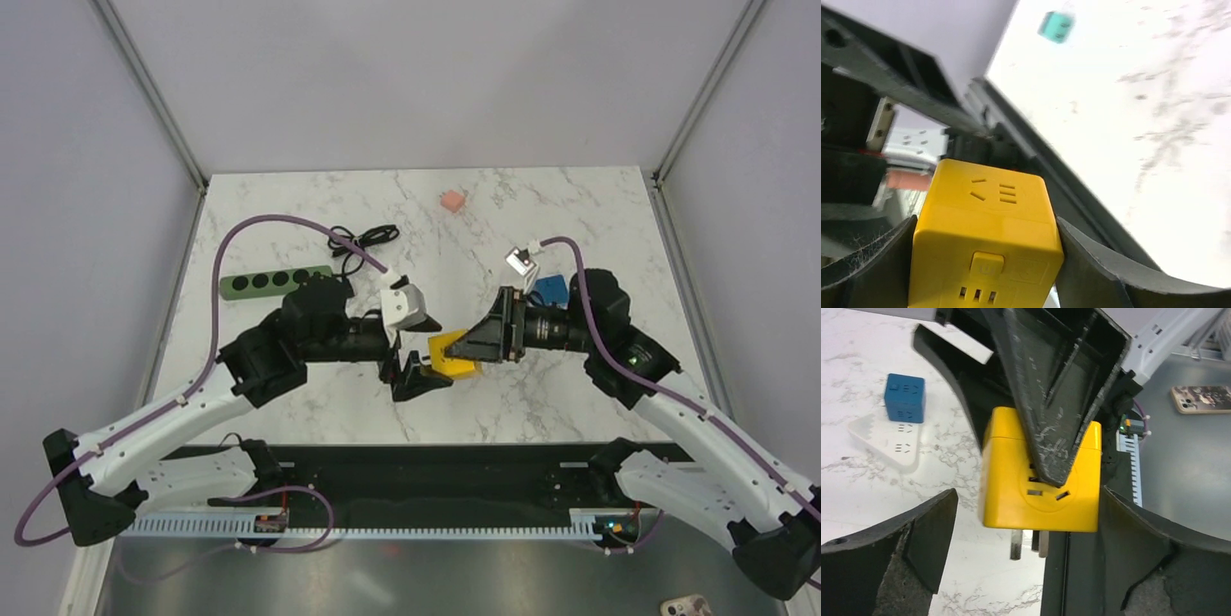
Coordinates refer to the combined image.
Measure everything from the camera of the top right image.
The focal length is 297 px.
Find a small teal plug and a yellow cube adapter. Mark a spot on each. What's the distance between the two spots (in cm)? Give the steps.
Small teal plug: at (1056, 25), depth ≈ 49.8 cm
Yellow cube adapter: at (988, 250), depth ≈ 11.2 cm
Offset in the image plane ≈ 31.4 cm
Depth offset = 49.8 - 11.2 = 38.6 cm
Total distance = √(offset in the image plane² + depth offset²) = √(31.4² + 38.6²) = 49.8 cm
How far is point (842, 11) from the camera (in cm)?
60.3
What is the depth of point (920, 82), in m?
0.152
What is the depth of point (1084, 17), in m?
0.479
